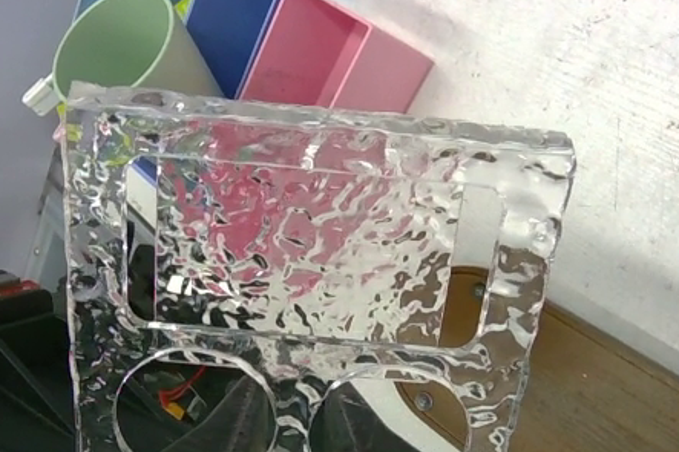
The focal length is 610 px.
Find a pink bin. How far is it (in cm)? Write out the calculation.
Pixel: (325, 57)
Endpoints: (266, 39), (407, 109)
Size in the image = √((407 - 266)² + (109 - 39)²) = 157 px
Real size ≈ 9.9 cm
Distance = focal length × real size / size in the image = 610 × 9.9 / 157 = 38.5 cm
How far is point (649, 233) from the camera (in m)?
0.310
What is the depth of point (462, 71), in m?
0.370
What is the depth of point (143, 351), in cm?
13.5
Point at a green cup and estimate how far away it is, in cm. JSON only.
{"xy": [131, 39], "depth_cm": 38.6}
